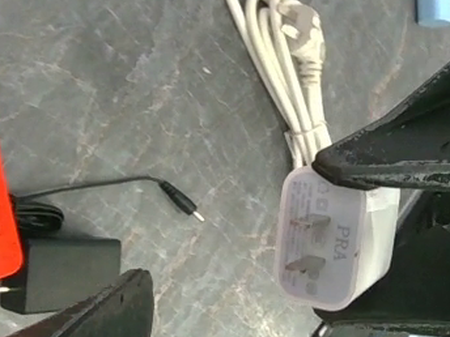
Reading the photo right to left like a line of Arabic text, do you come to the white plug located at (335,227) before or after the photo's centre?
before

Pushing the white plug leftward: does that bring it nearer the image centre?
yes

